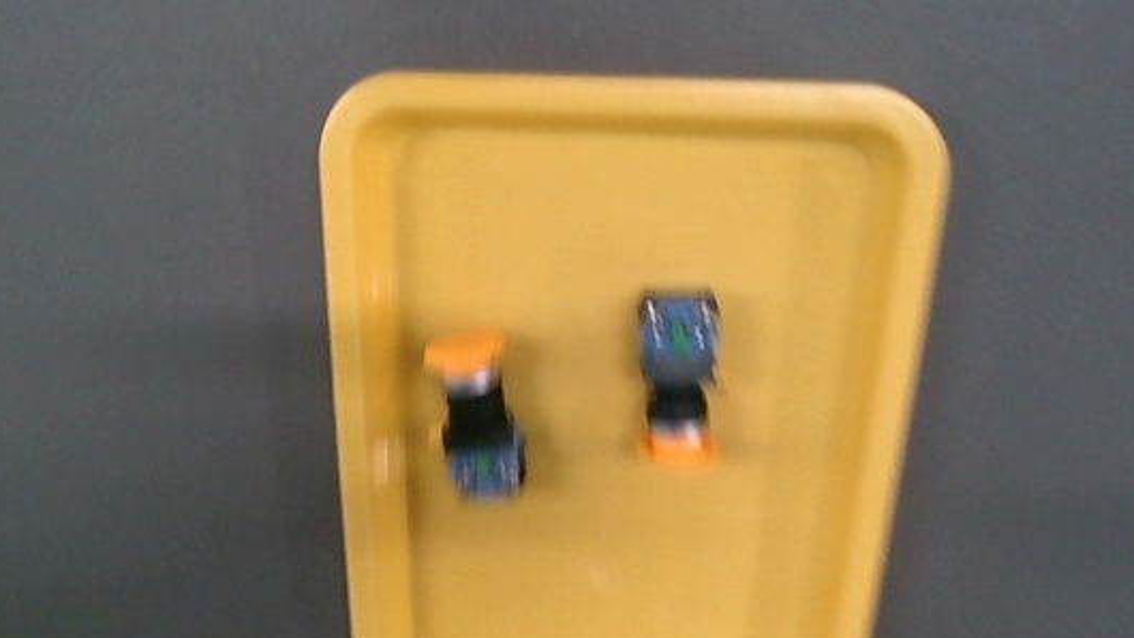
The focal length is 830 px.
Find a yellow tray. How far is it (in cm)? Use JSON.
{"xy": [602, 606], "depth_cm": 45.4}
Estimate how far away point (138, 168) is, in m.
0.413
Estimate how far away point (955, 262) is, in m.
0.371
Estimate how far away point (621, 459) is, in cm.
42.4
